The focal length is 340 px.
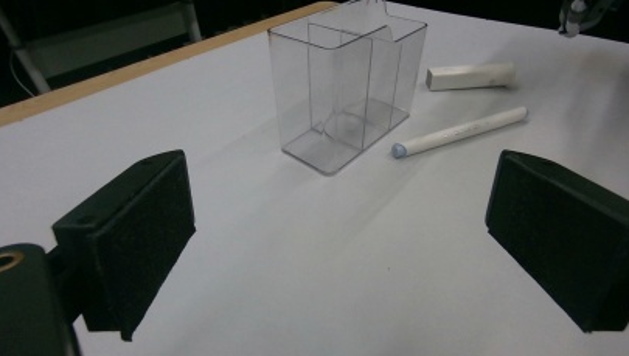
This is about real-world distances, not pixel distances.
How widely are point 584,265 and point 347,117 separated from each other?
195 mm

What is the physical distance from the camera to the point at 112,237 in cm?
6.3

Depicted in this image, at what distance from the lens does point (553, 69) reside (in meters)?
0.41

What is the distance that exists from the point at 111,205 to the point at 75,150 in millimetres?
303

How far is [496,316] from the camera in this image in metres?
0.18

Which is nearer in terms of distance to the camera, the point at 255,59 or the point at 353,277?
the point at 353,277

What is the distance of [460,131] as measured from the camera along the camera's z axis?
0.29 metres

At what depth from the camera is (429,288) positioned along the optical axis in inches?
7.61

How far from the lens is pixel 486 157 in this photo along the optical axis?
282 mm

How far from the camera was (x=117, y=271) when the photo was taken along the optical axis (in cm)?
6.5

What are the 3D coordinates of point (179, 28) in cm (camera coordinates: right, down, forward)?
(-67.9, -74.9, 169.2)

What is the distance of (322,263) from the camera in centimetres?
20.9

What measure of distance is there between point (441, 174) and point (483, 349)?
0.13m

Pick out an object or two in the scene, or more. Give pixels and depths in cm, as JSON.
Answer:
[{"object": "box", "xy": [347, 80], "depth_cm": 22.6}]

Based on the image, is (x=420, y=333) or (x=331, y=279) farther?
(x=331, y=279)

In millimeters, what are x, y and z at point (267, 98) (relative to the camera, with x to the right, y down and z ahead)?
(-51, -87, 371)

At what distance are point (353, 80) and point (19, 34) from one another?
5.462 ft

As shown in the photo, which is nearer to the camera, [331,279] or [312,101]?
[331,279]
